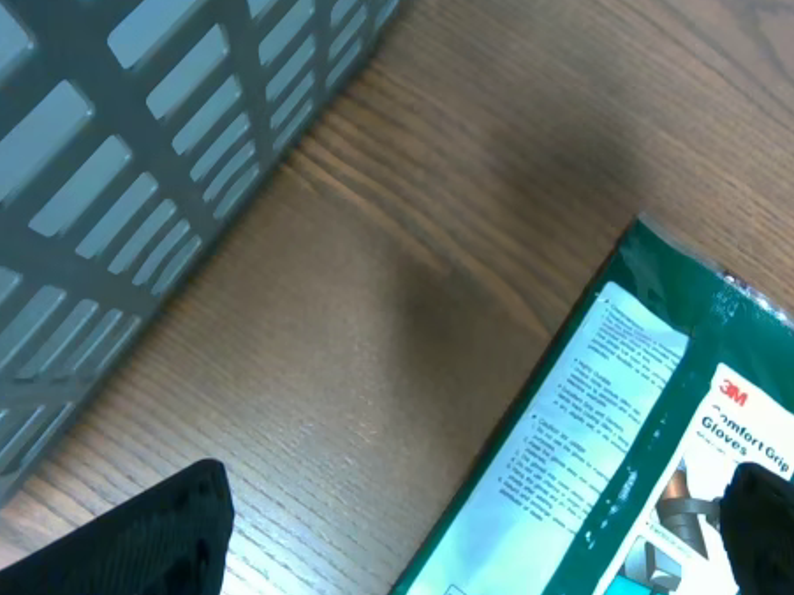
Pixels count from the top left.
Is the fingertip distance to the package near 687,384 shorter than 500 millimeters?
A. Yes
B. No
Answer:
A. Yes
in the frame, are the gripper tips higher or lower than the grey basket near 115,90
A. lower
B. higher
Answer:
A. lower
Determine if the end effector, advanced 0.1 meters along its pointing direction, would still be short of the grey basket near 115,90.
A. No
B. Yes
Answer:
A. No
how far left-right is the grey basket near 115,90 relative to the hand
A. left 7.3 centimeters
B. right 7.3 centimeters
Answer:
A. left 7.3 centimeters
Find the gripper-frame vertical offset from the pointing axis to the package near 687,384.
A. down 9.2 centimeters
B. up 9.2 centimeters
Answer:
A. down 9.2 centimeters
